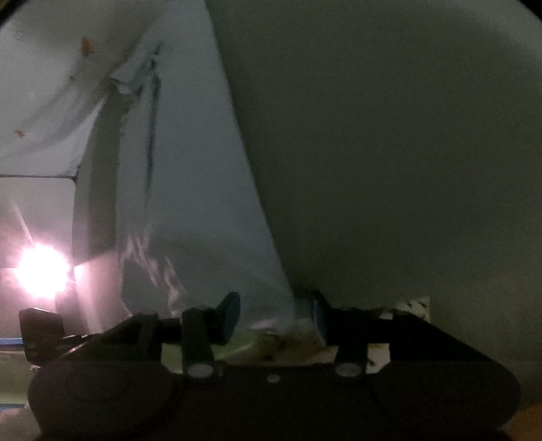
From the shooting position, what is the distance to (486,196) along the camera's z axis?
94 mm

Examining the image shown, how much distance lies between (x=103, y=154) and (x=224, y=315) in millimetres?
613

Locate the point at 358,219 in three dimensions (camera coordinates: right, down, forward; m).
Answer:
(0.047, -0.009, 0.138)

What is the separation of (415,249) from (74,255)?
1.007m

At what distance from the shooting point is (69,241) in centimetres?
75.0

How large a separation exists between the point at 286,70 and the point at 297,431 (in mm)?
219

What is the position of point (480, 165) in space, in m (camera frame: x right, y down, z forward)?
(0.107, -0.037, 0.096)

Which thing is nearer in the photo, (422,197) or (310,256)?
(422,197)

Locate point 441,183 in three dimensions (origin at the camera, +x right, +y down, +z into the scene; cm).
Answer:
(8.7, -2.7, 11.0)

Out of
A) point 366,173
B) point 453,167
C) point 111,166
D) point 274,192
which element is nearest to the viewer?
point 453,167

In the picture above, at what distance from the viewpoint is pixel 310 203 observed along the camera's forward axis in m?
0.157

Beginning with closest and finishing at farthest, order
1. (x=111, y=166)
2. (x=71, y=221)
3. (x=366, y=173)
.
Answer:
(x=366, y=173) < (x=111, y=166) < (x=71, y=221)

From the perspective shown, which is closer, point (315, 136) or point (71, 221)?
point (315, 136)

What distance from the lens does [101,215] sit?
44.7 cm

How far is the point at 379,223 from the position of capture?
0.130 metres

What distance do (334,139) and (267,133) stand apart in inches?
2.25

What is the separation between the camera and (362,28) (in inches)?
5.24

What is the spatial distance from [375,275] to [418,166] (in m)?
0.065

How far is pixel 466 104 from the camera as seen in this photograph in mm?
97

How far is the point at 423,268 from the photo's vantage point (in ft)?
0.377

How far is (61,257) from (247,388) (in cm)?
106.6

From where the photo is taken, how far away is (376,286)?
13.0 centimetres

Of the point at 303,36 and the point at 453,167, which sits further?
the point at 303,36
